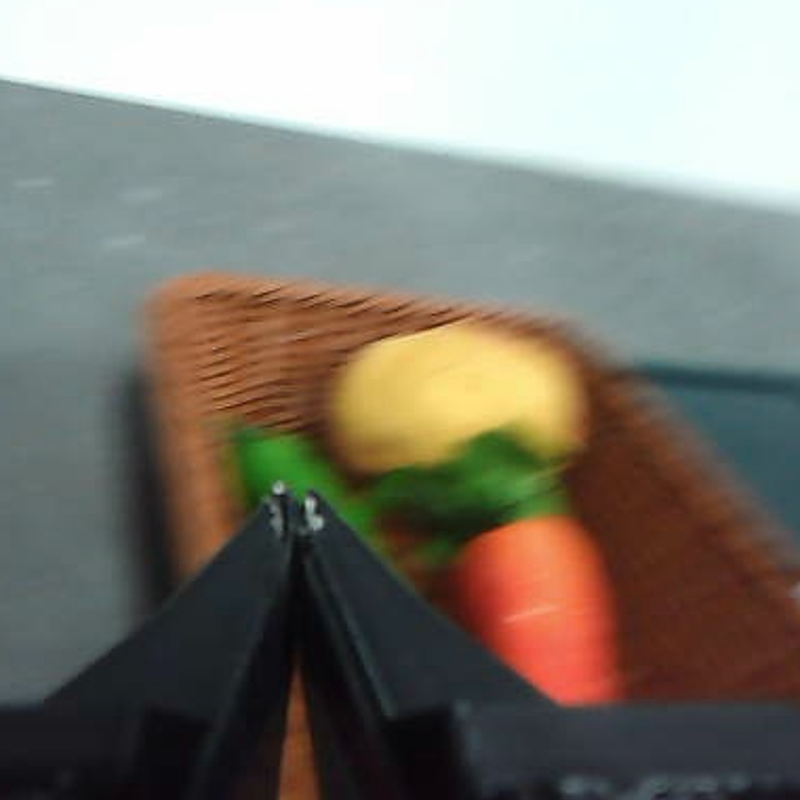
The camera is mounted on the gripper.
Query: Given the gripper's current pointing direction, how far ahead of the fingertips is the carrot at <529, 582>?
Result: 12.6 centimeters.
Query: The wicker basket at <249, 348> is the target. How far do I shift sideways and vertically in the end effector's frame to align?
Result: Left by 1.8 centimeters, down by 6.7 centimeters.
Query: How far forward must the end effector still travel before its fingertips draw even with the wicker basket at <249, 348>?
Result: 23.6 centimeters.
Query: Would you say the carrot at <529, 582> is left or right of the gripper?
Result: Right.
